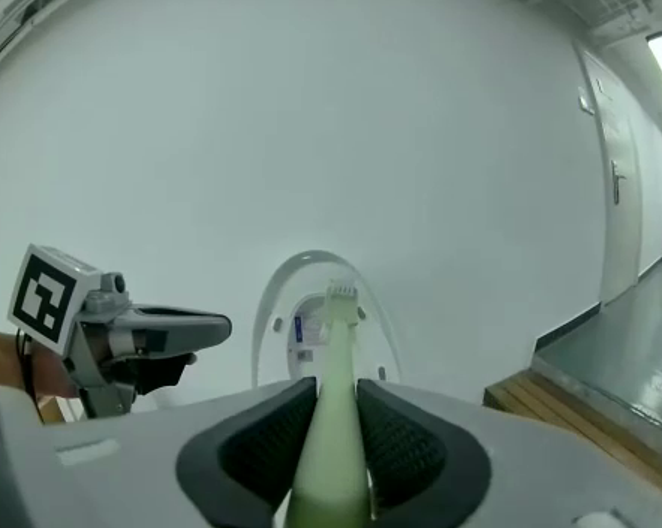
**Work out how far pixel (445, 115) is from the camera's viewpoint.**
approx. 67.6 cm

**What distance separates pixel (378, 124) from the camera?**
approx. 65.4 cm

**Could you tell me how far apart pixel (140, 208) and pixel (378, 124) really are?**
approx. 80.6 cm

